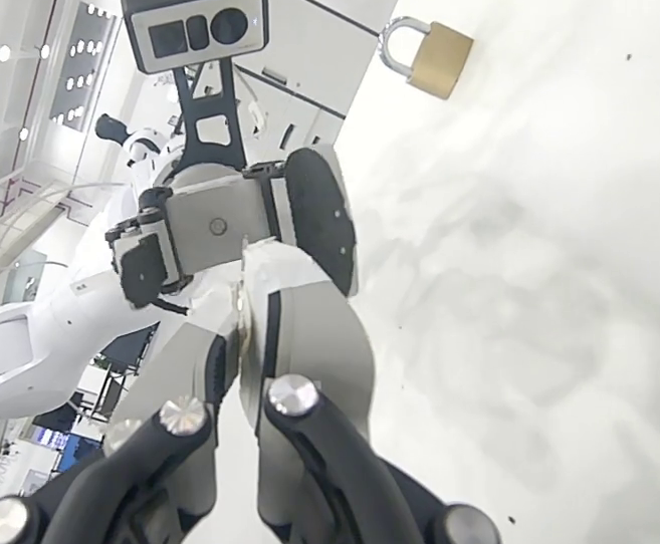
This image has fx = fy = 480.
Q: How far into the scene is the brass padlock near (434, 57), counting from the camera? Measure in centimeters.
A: 36.5 cm
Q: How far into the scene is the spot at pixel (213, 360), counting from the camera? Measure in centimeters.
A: 9.7 cm
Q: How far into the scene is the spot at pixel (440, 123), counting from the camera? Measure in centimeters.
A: 36.9 cm
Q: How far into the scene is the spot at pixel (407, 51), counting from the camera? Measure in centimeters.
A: 38.9 cm
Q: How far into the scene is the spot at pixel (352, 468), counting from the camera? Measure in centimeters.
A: 7.7 cm
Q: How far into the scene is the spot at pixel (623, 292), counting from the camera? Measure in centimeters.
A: 19.5 cm
